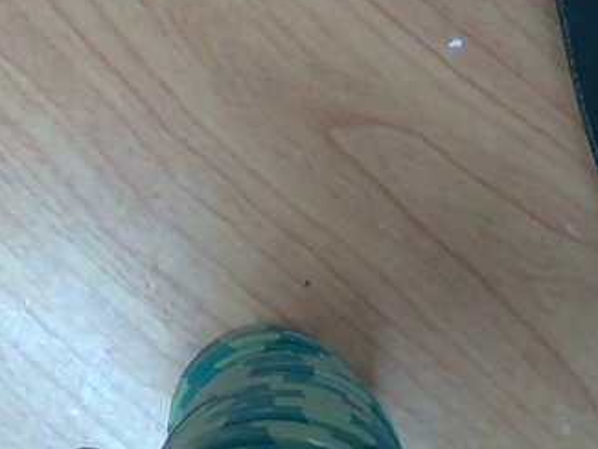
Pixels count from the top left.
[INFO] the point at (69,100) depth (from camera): 14.4 centimetres
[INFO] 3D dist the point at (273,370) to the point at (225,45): 6.7 centimetres
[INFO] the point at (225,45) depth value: 14.3 centimetres
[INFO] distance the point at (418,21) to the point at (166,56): 5.0 centimetres
